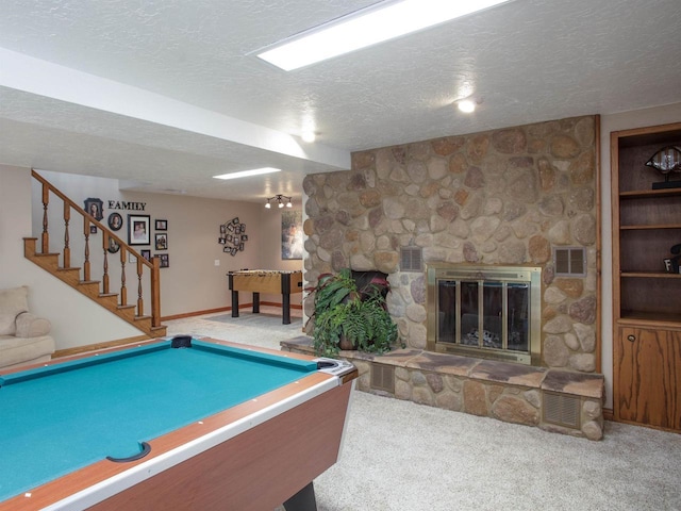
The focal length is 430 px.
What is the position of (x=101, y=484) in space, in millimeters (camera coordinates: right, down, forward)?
(-563, 540, 1005)

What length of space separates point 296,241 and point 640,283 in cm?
630

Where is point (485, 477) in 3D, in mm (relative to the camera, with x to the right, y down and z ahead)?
(850, 1299, 2496)

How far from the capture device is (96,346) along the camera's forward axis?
5.70 m

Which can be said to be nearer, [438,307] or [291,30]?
[291,30]

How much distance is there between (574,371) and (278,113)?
315 centimetres

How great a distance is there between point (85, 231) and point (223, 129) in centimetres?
359

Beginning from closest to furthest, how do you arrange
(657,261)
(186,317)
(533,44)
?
(533,44) → (657,261) → (186,317)

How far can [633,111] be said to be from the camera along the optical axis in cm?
326

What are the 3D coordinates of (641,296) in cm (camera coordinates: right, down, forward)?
(246, 34, 349)

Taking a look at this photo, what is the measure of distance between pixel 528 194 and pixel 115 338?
5.47m

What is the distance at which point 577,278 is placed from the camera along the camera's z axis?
137 inches

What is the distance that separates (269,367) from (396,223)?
269 centimetres

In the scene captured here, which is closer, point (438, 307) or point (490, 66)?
point (490, 66)

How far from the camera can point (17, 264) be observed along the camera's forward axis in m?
5.10

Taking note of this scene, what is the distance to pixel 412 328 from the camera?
4.34 m

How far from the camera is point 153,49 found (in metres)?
2.16

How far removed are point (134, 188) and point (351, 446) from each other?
5723 mm

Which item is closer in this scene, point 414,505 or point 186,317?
point 414,505

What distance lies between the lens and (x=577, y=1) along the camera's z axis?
5.86 feet

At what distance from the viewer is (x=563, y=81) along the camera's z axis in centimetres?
267

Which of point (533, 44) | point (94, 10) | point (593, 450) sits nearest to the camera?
point (94, 10)

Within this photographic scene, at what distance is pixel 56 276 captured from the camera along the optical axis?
5.40 metres
